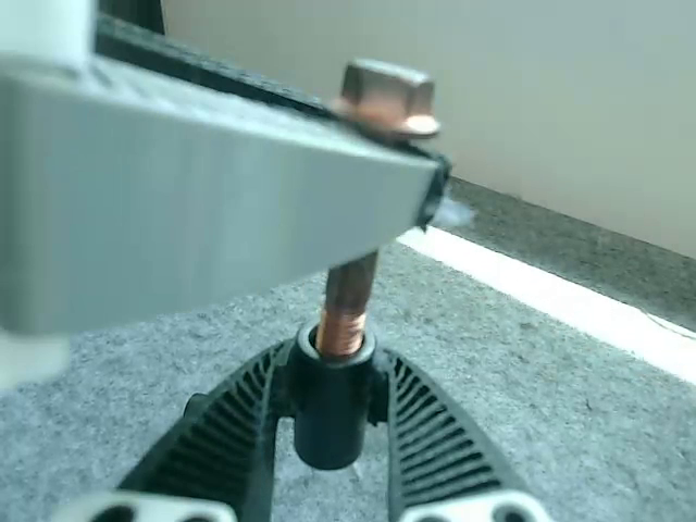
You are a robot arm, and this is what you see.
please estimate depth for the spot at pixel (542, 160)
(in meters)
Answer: 0.44 meters
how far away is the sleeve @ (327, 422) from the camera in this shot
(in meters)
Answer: 0.11 meters
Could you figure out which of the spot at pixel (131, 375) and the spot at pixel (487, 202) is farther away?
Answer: the spot at pixel (487, 202)
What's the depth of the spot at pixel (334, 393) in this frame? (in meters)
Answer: 0.11 meters
